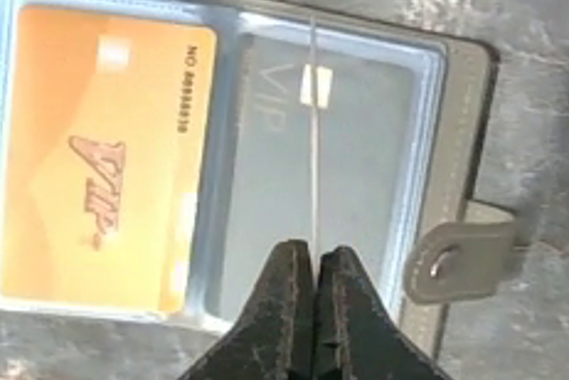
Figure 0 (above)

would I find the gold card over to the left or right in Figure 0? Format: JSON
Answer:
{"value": "left"}
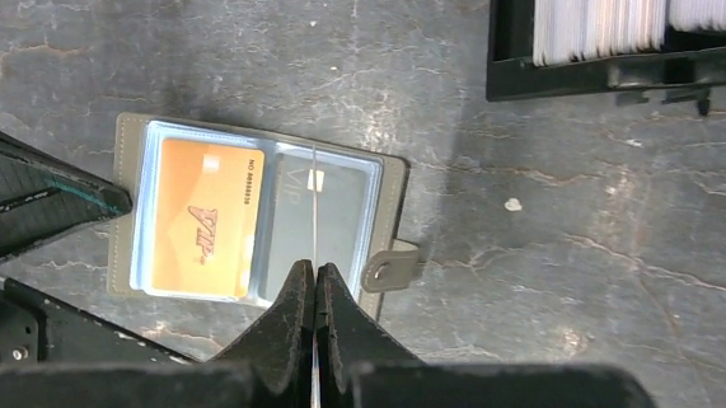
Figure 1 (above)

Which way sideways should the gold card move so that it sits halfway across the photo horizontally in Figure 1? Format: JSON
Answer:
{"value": "right"}
